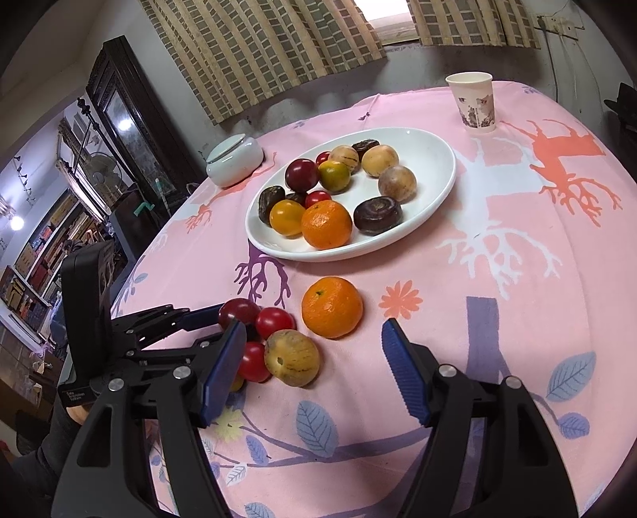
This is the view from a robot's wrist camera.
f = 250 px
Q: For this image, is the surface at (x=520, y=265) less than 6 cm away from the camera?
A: Nope
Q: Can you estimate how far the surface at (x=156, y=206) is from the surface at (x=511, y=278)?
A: Roughly 198.0 cm.
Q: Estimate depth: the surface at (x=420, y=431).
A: The depth is 10.7 cm.
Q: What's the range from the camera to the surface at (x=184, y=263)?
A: Around 36.0 cm.
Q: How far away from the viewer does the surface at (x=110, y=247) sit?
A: 14.6 cm from the camera.
